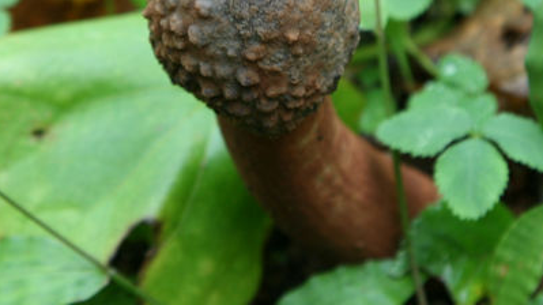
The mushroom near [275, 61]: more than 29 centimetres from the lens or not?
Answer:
No.
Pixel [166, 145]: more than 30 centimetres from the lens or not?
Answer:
No.
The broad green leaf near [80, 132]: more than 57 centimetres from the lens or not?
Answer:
No.
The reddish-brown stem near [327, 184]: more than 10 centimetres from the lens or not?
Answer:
Yes.
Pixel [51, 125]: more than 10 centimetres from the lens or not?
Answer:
Yes.
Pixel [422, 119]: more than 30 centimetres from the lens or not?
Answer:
No.
